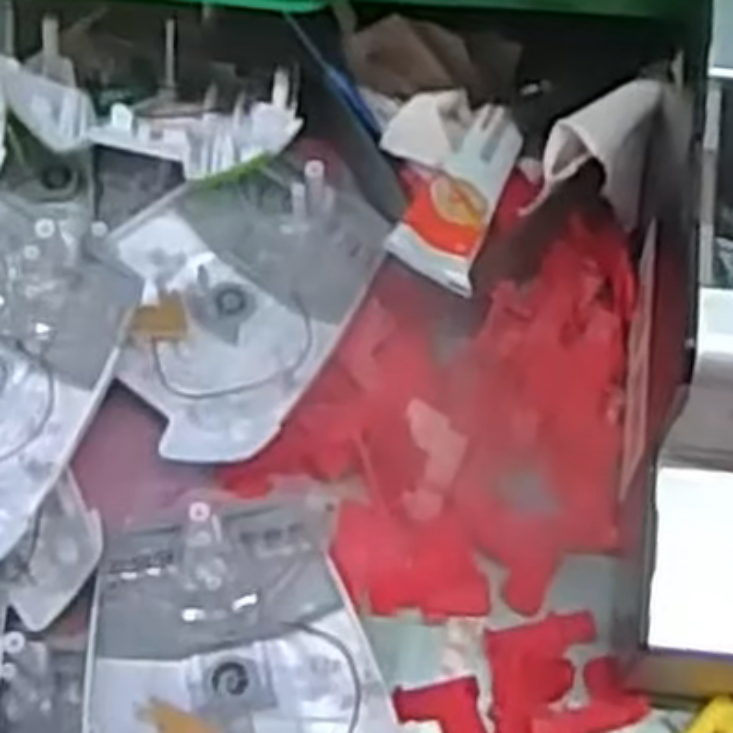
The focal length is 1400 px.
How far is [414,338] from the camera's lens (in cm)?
47.5

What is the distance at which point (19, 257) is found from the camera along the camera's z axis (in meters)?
0.473

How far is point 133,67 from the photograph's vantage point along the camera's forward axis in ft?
1.664

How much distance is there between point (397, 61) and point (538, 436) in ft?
0.460

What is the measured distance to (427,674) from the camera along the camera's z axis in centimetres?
45.3

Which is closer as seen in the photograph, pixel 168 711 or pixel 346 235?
pixel 168 711

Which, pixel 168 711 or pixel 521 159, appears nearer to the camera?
pixel 168 711

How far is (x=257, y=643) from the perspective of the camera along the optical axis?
1.490 ft

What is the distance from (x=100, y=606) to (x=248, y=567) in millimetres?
48

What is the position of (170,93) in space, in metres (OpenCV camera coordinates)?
(-0.068, -0.096, 0.494)

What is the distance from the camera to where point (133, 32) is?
0.531m

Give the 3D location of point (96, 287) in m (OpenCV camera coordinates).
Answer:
(-0.088, -0.026, 0.463)

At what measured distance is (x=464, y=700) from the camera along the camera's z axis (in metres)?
0.442

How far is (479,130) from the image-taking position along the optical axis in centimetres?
47.3

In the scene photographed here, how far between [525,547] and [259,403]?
10.1 cm

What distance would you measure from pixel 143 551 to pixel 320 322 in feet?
0.315

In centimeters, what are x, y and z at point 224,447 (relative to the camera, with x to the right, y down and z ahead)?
(-4.6, 2.6, 45.9)

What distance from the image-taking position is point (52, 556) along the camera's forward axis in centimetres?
46.2

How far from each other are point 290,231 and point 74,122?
0.268 ft

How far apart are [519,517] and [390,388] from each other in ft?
0.200
